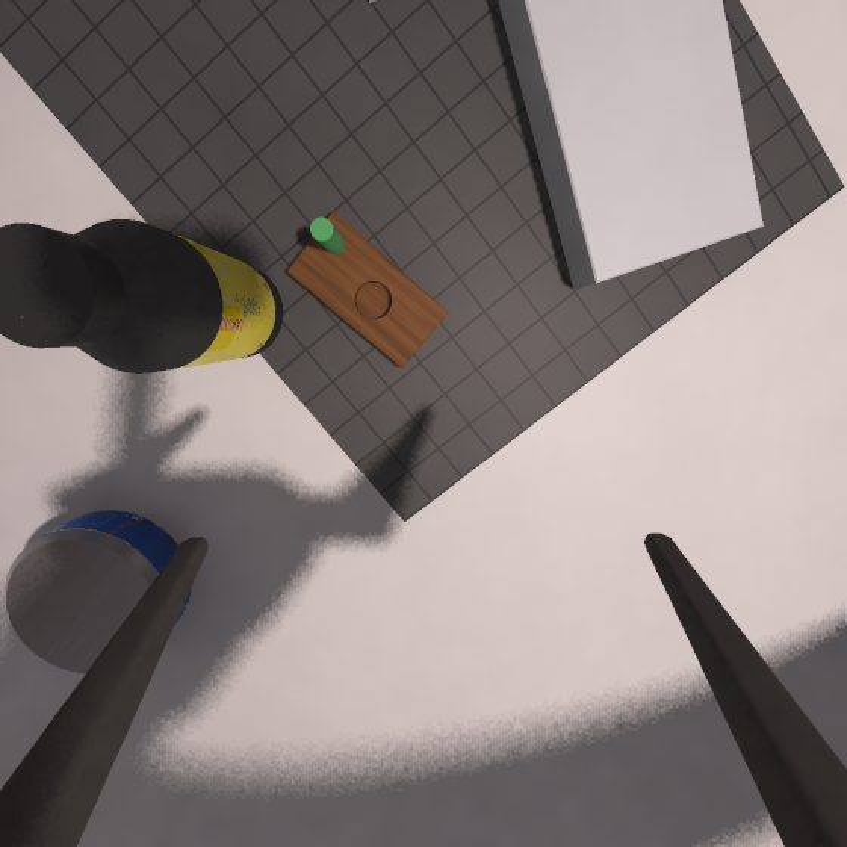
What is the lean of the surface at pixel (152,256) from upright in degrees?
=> 24°
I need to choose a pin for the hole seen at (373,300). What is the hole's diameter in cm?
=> 1.9 cm
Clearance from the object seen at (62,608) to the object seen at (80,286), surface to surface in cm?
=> 10.5 cm
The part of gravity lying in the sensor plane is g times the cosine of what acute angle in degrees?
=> 79°
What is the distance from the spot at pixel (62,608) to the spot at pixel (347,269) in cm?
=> 22.9 cm
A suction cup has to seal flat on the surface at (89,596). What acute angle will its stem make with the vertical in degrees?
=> 0°
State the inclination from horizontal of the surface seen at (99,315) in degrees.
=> 89°
